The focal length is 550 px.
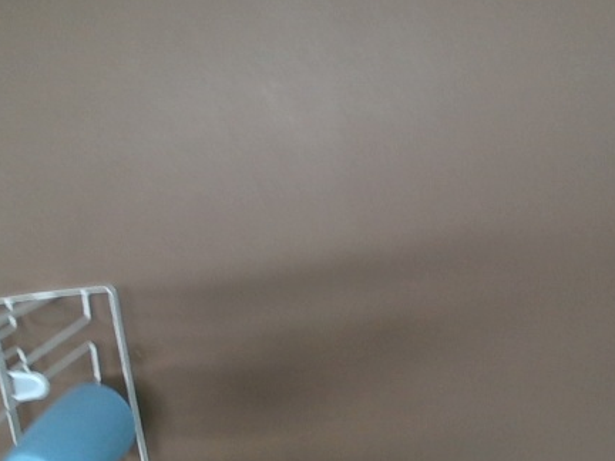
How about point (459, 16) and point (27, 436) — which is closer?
point (27, 436)

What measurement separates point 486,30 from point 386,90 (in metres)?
0.10

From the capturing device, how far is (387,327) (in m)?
0.54

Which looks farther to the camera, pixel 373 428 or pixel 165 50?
pixel 373 428

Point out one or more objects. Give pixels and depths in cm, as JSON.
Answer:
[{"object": "cup", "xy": [66, 446], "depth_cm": 41.6}]

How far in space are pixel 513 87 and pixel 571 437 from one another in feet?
1.15

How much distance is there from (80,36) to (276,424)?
1.360 ft

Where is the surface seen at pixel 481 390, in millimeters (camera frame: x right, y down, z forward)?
(174, 160, 544)

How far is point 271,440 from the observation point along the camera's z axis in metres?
0.55

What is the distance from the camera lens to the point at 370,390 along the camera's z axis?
544 mm

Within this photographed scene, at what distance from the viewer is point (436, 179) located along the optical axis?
52.2cm

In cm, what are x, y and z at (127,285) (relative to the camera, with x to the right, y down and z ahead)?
(-17.6, 5.4, 53.3)

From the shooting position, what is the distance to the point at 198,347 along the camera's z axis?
53.9 centimetres

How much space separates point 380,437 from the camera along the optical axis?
0.55m

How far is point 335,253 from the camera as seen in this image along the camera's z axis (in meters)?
0.53

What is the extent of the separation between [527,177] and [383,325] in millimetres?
193

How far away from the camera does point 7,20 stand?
506mm
